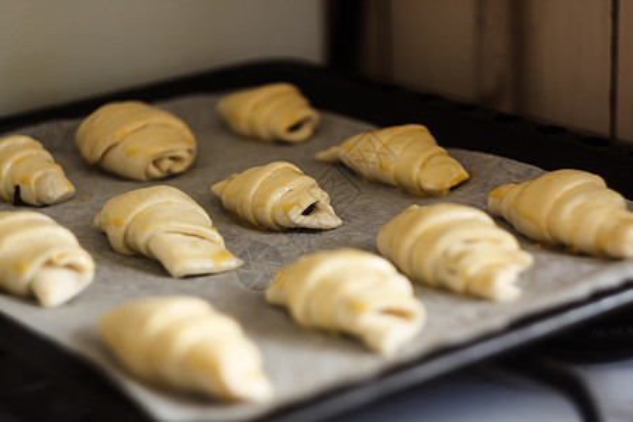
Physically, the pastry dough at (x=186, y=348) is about 90 mm in length.
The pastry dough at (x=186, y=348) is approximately 45 mm in width.
